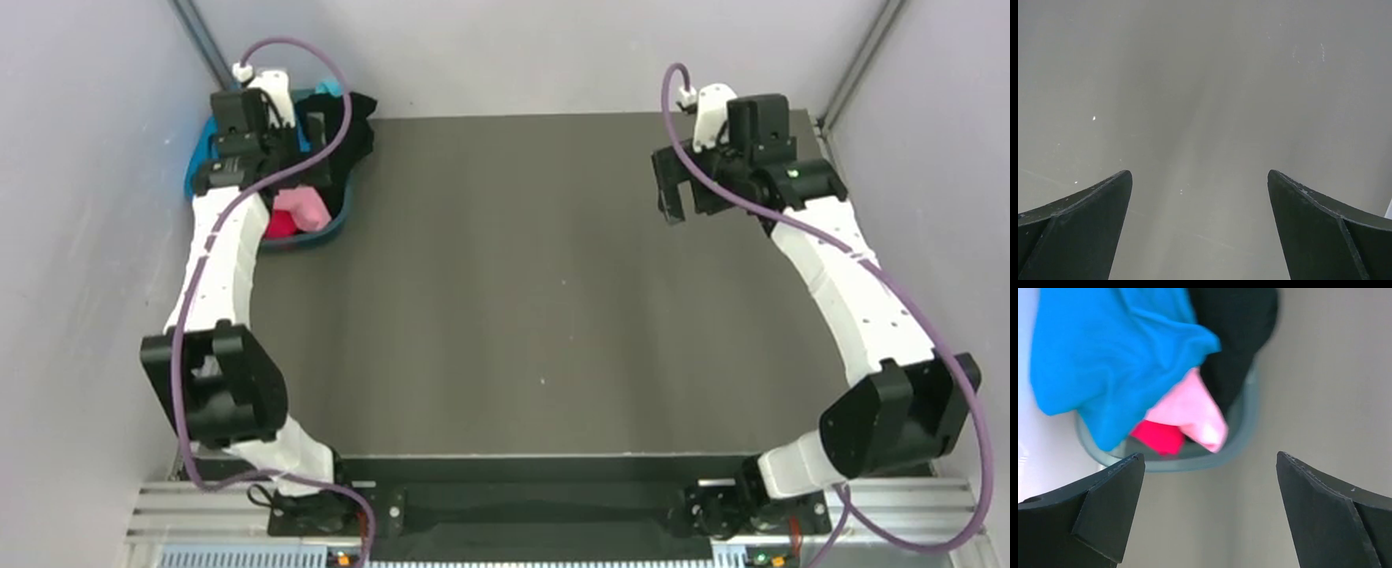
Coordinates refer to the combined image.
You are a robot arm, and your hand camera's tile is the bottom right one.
> Camera-to-light pink t-shirt at pixel <1193, 413> range (centimetres)? Leave out the unit.
27.5
> Is the light pink t-shirt at pixel <1193, 413> right of the gripper or left of it?
left
> Tell me the along-axis distance from the gripper's tips to the bright blue cloth t-shirt at pixel <1106, 358>. Report lengths in centimetres. Leave out the unit.
13.3
> The red t-shirt at pixel <1158, 437> — how far ahead of the fingertips along the approach axis (centimetres)? Leave out the unit.
10.6
> The gripper must shift which way to line up with the black t-shirt at pixel <1234, 340>, left or right?
right
